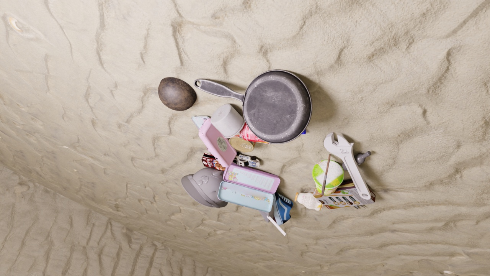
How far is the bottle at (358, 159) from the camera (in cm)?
105.9
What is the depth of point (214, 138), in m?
1.15
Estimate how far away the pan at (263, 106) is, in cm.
91.9
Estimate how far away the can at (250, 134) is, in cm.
106.5
